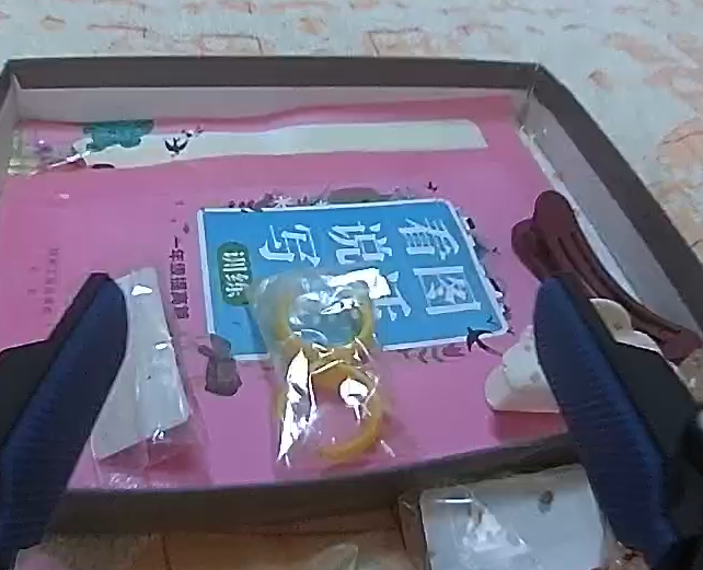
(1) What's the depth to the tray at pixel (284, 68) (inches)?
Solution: About 13.2 in.
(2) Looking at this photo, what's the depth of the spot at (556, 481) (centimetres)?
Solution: About 21.7 cm.
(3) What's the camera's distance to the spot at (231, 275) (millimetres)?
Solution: About 272 mm.
